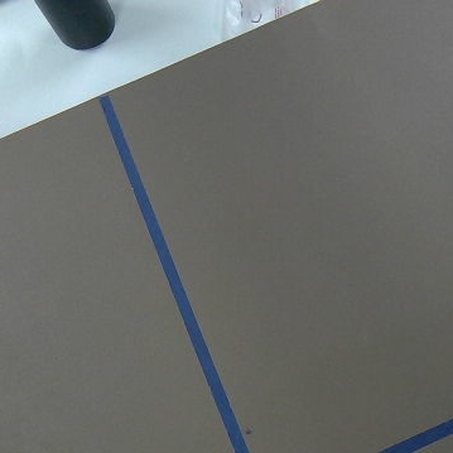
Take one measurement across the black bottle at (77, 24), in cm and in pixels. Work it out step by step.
Physical size ~ 7.1 cm
Opposite edges: (51, 24), (114, 24)
Size in pixels = 114 - 51 = 63 px
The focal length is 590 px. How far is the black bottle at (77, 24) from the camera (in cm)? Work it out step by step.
Depth = focal length * physical size / size in pixels = 590 * 7.1 / 63 = 66.5 cm
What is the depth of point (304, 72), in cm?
53.8
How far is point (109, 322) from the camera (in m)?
0.492
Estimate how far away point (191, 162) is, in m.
0.525
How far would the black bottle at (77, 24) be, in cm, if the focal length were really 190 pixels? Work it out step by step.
Depth = focal length * physical size / size in pixels = 190 * 7.1 / 63 = 21.4 cm
